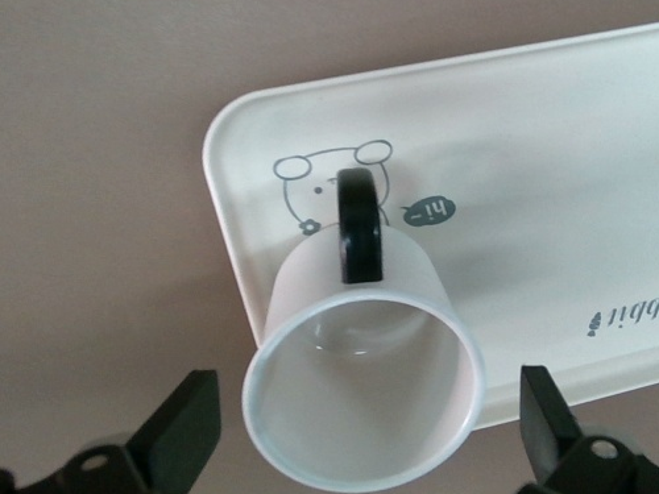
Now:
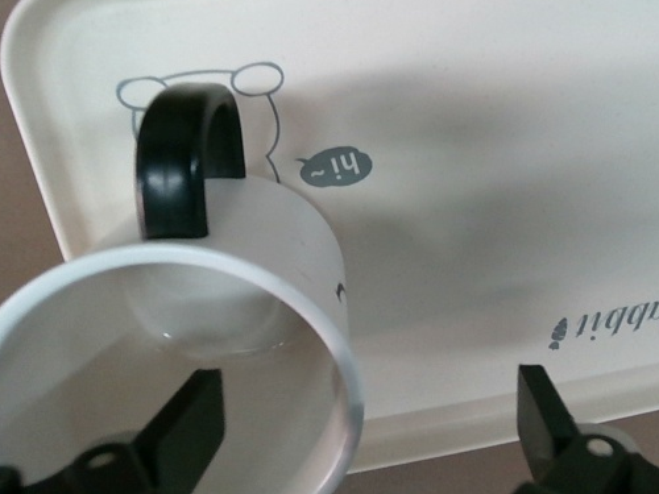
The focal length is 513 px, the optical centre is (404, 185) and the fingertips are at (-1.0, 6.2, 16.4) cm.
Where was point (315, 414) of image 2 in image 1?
[442, 388]
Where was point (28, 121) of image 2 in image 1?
[218, 196]
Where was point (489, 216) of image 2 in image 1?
[541, 240]
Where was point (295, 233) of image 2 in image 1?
[422, 267]
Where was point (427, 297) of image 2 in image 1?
[497, 301]
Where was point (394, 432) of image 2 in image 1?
[493, 400]
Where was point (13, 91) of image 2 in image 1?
[210, 176]
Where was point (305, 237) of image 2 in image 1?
[426, 269]
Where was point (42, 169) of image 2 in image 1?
[227, 228]
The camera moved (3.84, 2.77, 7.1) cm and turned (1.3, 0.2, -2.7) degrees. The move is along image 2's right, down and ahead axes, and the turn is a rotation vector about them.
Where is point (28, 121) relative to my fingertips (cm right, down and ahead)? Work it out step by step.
Match in image 1: (218, 196)
Lens distortion: small
With the camera's turn undone = (218, 196) rotated by (-1.3, -0.2, 2.7) degrees = (215, 199)
Disparity in x = 215 - 28 = 187 px
Pixels from centre = 215 - 404 = -189 px
Depth = (focal length * move right - pixels from centre * move ahead) / disparity = (513 * 3.84 - (-189) * 7.1) / 187 = (1969.92 - (-1341.9)) / 187 = 3311.82 / 187 = 17.7 cm
Right of the camera: about -13.2 cm
Down from the camera: about -2.2 cm
From the fingertips = (right, down, depth) - fingertips = (-13.2, -2.2, 17.7) - (-1.0, 6.2, 16.4) = (-12.2, -8.4, 1.3) cm
Would closing now pinch that exact spot? no
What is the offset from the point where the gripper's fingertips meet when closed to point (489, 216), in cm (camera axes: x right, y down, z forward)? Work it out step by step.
Match in image 1: (541, 240)
Lens distortion: small
With the camera's turn undone = (541, 240) rotated by (-1.3, -0.2, 2.7) degrees = (536, 258)
Disparity in x = 536 - 489 = 47 px
Pixels from centre = 536 - 404 = 132 px
Depth = (focal length * move right - pixels from centre * move ahead) / disparity = (513 * 3.84 - 132 * 7.1) / 47 = (1969.92 - 937.2) / 47 = 1032.72 / 47 = 22.0 cm
Right of the camera = (x - centre x) * depth / focal length = (489 - 404) * 22.0 / 513 = 3.6 cm
Down from the camera = (y - centre y) * depth / focal length = (216 - 185) * 22.0 / 513 = 1.3 cm
From the fingertips = (right, down, depth) - fingertips = (3.6, 1.3, 22.0) - (-1.0, 6.2, 16.4) = (4.6, -4.9, 5.6) cm
Would closing now pinch that exact spot? no
